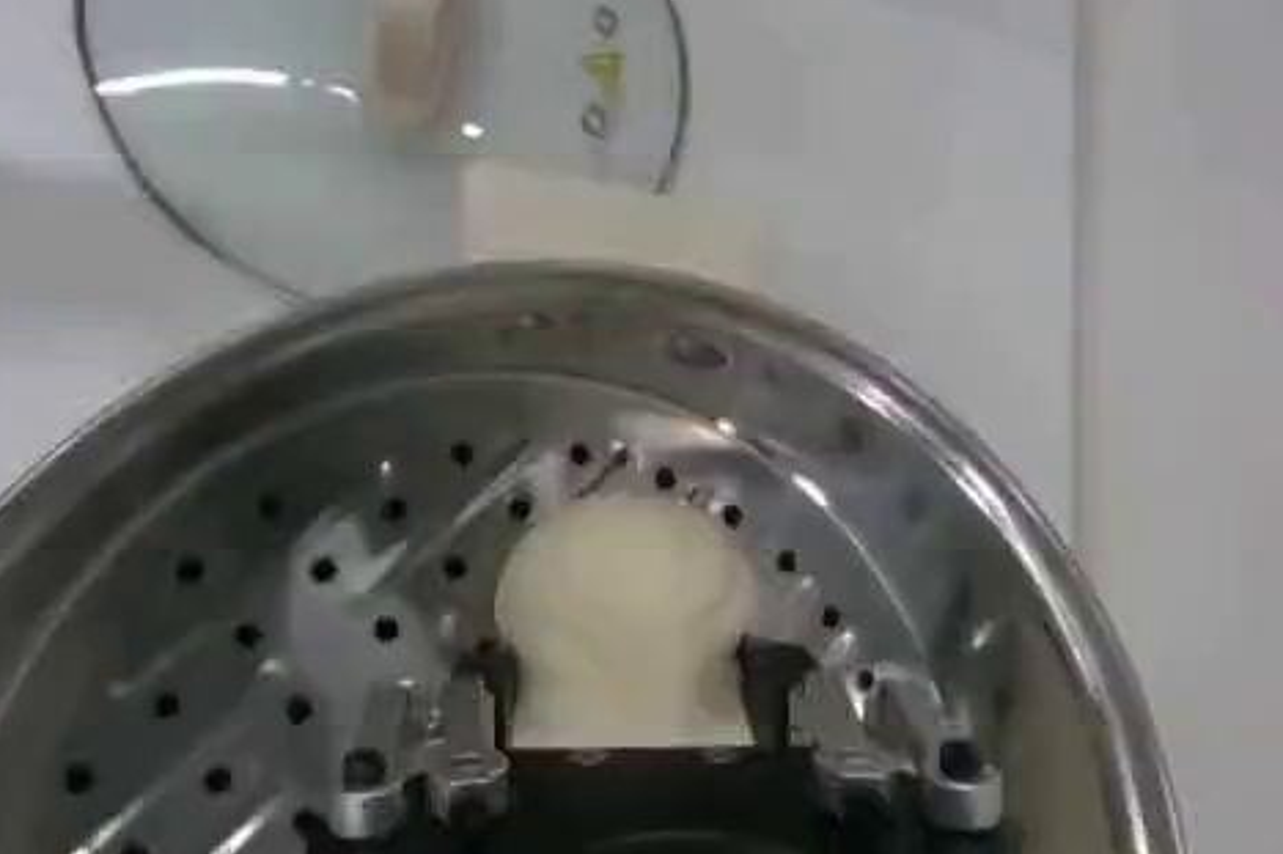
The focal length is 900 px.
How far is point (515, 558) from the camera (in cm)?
22.5
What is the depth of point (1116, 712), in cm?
21.9
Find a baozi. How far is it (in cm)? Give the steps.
Pixel: (619, 616)
Opposite edges: (495, 620), (751, 620)
Size in pixels = 751 − 495 = 256 px
True size ≈ 6.2 cm
Depth = focal length × true size / size in pixels = 900 × 6.2 / 256 = 21.8 cm
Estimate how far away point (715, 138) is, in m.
0.468
